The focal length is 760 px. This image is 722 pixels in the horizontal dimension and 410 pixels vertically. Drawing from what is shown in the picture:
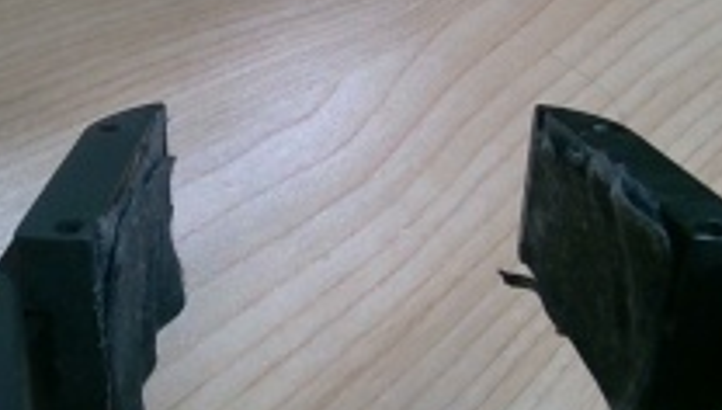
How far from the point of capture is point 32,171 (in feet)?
0.431

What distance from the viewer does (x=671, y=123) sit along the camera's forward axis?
0.220 m

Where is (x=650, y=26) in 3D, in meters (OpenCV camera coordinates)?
(0.086, -0.054, 0.234)

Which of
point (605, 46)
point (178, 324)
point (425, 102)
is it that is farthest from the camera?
point (605, 46)

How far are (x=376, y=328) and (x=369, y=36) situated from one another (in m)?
0.071

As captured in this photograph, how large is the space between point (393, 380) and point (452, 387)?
0.043 ft

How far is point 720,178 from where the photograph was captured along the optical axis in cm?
22.0

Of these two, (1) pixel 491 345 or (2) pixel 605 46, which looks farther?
(2) pixel 605 46

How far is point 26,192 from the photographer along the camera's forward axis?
130 mm

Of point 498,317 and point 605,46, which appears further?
point 605,46

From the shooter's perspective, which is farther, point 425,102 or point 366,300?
point 425,102

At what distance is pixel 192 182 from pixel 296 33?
0.047 metres

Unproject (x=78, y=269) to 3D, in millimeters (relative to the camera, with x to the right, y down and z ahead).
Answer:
(-25, 6, 64)

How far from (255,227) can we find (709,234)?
0.316 ft

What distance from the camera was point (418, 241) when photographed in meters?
0.165

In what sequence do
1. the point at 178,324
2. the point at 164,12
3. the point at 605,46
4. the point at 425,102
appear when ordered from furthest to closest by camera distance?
1. the point at 605,46
2. the point at 425,102
3. the point at 164,12
4. the point at 178,324

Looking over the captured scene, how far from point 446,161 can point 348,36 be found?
1.47 inches

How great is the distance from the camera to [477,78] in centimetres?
19.2

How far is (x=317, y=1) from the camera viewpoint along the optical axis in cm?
17.8

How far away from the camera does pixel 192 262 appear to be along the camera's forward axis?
0.140 m

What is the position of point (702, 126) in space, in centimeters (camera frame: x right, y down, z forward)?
(9.6, -2.3, 22.5)

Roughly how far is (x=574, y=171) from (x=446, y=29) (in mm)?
119

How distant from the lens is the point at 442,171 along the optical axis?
17.5 centimetres
